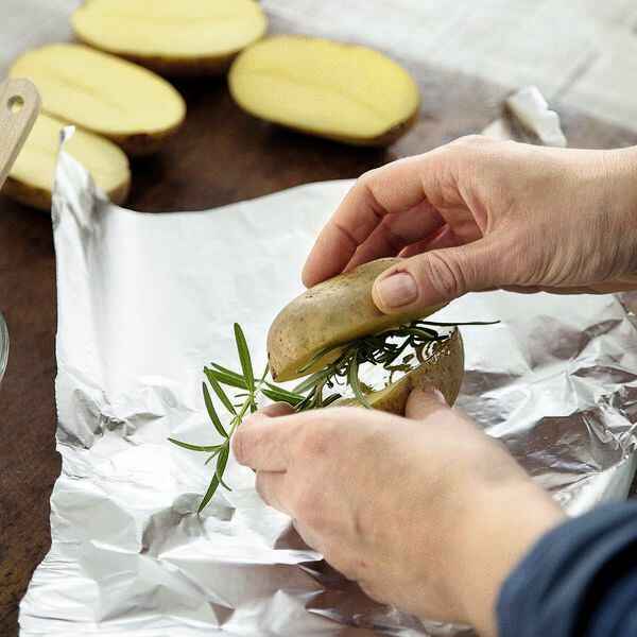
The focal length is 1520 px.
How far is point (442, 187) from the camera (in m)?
0.591
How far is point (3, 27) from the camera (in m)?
0.846
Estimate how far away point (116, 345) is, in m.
0.644
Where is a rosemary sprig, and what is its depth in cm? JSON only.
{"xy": [311, 388], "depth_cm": 58.2}
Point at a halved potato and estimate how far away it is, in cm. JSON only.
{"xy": [326, 88], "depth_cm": 77.3}
